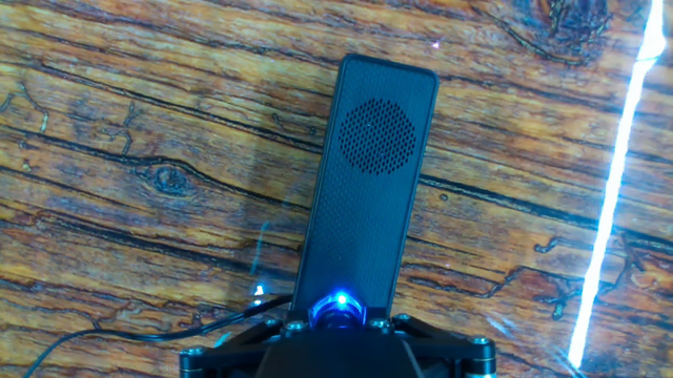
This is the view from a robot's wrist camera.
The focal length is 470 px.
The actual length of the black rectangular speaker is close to 13.7 cm.
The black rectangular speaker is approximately 5.8 cm in width.
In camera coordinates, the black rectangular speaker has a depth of 27.7 cm.
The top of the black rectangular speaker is 5.7 cm above the table.
